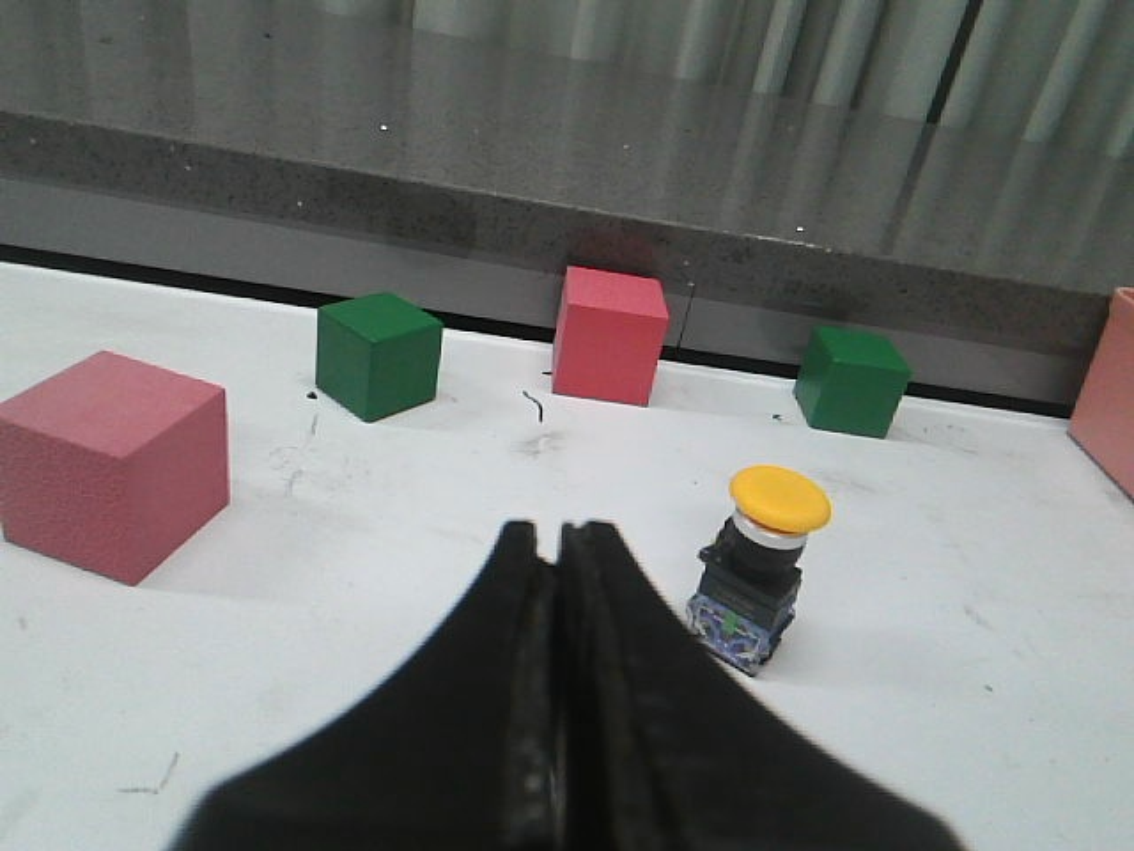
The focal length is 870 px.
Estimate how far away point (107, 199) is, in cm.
53.5
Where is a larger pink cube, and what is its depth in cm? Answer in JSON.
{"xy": [116, 444], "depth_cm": 30.8}
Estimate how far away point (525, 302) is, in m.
0.57
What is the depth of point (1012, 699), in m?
0.36
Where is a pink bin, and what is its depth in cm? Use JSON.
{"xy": [1104, 408], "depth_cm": 54.7}
